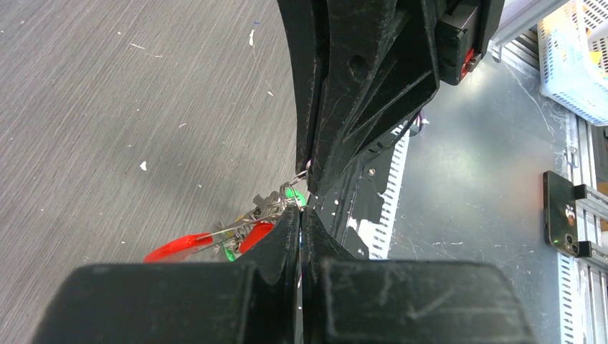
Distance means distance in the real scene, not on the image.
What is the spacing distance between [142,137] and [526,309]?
1.974ft

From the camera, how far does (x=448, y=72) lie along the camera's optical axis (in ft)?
0.432

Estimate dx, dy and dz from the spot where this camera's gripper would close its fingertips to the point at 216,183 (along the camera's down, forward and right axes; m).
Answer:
(-0.006, 0.212, -0.100)

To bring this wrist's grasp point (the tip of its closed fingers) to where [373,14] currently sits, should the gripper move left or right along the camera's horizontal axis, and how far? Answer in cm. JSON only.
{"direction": "right", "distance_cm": 2.1}

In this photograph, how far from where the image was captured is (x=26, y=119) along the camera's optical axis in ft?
1.015

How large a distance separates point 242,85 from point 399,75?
12.38 inches

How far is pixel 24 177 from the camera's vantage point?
295mm

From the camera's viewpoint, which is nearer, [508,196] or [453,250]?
[453,250]

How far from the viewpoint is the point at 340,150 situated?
0.143m

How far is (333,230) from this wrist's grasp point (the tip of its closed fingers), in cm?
25.8

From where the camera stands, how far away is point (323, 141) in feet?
0.436

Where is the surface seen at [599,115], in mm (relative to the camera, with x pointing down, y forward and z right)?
(-127, 671, 646)

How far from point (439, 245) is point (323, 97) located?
0.406 metres

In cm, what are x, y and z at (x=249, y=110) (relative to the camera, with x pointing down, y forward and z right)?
(-8.3, 40.4, -7.0)

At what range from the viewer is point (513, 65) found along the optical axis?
2.178 ft

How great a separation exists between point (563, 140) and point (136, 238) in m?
0.815

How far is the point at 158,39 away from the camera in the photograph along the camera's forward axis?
0.386 meters

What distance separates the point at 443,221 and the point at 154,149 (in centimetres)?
41.0

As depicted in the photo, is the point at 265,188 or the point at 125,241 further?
the point at 265,188

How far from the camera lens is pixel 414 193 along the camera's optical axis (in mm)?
463

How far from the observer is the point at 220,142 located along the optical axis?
1.239 feet

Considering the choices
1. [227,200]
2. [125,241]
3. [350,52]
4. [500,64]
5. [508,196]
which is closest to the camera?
[350,52]

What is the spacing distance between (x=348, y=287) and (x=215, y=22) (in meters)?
0.466

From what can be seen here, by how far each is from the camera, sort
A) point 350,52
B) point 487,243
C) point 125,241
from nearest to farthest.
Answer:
1. point 350,52
2. point 125,241
3. point 487,243

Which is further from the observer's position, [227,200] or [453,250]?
[453,250]

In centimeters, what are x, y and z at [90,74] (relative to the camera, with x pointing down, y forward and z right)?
(-11.2, 34.5, -24.0)

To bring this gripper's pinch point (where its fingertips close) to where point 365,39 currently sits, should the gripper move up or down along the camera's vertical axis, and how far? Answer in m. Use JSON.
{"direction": "up", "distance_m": 0.057}
